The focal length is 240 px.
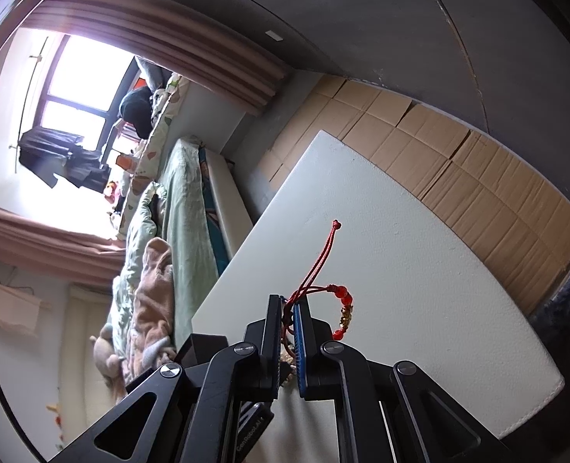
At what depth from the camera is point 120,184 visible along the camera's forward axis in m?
2.01

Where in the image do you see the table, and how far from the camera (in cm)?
[416, 276], 15.6 cm

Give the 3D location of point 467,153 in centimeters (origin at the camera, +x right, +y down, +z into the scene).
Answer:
(50.3, -22.1, 49.0)

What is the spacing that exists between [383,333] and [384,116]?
827 mm

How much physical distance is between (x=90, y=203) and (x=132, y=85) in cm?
131.4

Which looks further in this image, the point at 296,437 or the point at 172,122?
the point at 172,122

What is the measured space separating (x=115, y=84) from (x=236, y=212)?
220.8 cm

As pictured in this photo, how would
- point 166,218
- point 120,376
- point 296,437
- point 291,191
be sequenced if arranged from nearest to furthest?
point 296,437
point 291,191
point 166,218
point 120,376

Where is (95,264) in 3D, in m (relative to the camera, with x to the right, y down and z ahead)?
(-1.762, 0.285, 1.688)

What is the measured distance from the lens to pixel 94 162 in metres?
1.70

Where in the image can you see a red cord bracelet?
[337, 308]

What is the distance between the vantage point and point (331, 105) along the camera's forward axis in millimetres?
1011

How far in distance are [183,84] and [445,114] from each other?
1493 millimetres

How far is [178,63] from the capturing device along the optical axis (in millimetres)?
1053

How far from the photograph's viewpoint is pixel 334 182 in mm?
248

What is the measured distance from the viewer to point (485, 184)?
44.2 centimetres

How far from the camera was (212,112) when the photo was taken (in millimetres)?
1477

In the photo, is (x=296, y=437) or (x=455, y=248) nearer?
(x=455, y=248)

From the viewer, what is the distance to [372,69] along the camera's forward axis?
2.240ft
